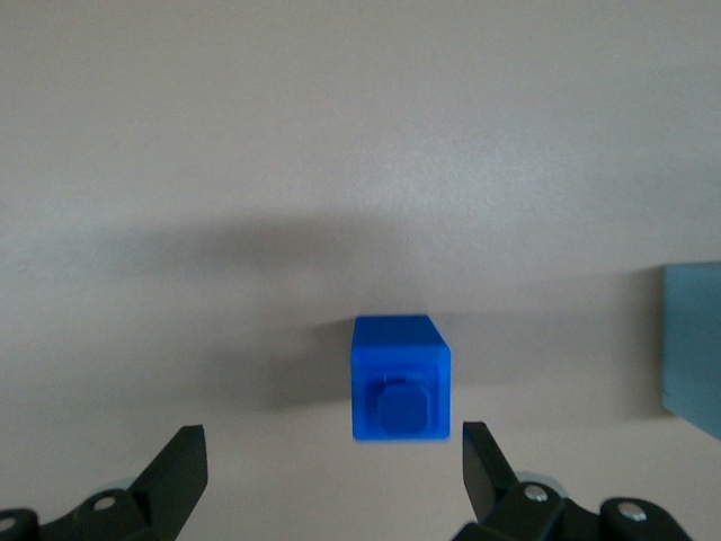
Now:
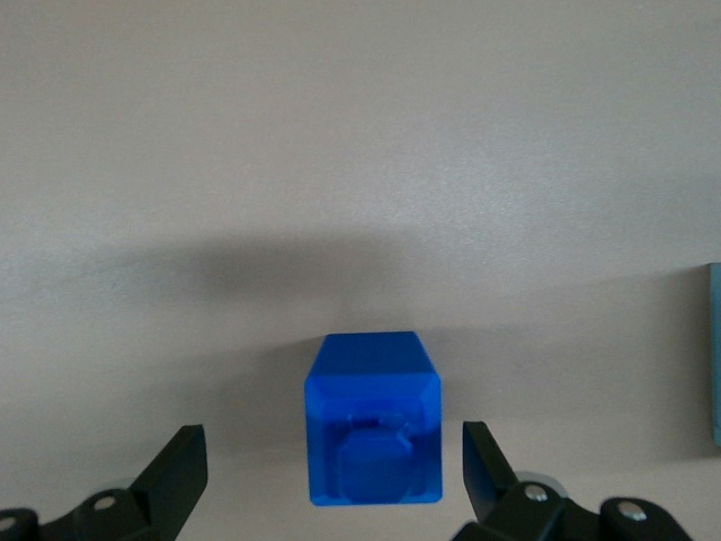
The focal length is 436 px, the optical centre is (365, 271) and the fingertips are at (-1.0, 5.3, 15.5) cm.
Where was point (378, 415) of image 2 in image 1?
[405, 375]
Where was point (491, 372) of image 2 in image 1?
[488, 347]
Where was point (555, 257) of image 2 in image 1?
[542, 257]
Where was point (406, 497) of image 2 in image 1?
[425, 431]
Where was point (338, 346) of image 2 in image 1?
[369, 325]
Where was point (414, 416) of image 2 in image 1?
[431, 377]
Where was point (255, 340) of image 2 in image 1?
[298, 319]
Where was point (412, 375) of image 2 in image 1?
[430, 349]
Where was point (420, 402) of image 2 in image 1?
[436, 368]
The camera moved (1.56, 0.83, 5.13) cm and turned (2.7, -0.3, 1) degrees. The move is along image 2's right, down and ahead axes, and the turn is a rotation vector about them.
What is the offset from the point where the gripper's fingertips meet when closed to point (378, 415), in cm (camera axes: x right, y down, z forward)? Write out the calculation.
Match in image 1: (405, 375)
Lens distortion: small
Without the rotation = (405, 375) rotated by (-2.7, 0.3, -1) degrees = (410, 396)
Parallax in x = 410 - 378 = 32 px
Pixels from centre = 410 - 365 = 45 px
Depth = (focal length * move right - pixels from centre * move ahead) / parallax = (436 * 1.56 - 45 * 5.13) / 32 = (680.16 - 230.85) / 32 = 449.31 / 32 = 14.0 cm
Right of the camera = (x - centre x) * depth / focal length = (378 - 365) * 14.0 / 436 = 0.4 cm
Down from the camera = (y - centre y) * depth / focal length = (415 - 271) * 14.0 / 436 = 4.6 cm
From the fingertips = (right, down, depth) - fingertips = (0.4, 4.6, 14.0) - (-1.0, 5.3, 15.5) = (1.4, -0.7, -1.5) cm
Would the fingertips close on that exact spot? yes
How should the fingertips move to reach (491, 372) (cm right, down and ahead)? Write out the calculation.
Match in image 1: (488, 347)
Lens distortion: small
Without the rotation = (488, 347) rotated by (-2.7, 0.3, -1) degrees = (493, 366)
Parallax in y = 366 - 372 = -6 px, too small to triangulate
Estimated depth ~ 21.3 cm
Right of the camera = (x - centre x) * depth / focal length = (491 - 365) * 21.3 / 436 = 6.2 cm
Down from the camera = (y - centre y) * depth / focal length = (372 - 271) * 21.3 / 436 = 4.9 cm
From the fingertips = (right, down, depth) - fingertips = (6.2, 4.9, 21.3) - (-1.0, 5.3, 15.5) = (7.2, -0.4, 5.8) cm
Would the fingertips close on that exact spot? no
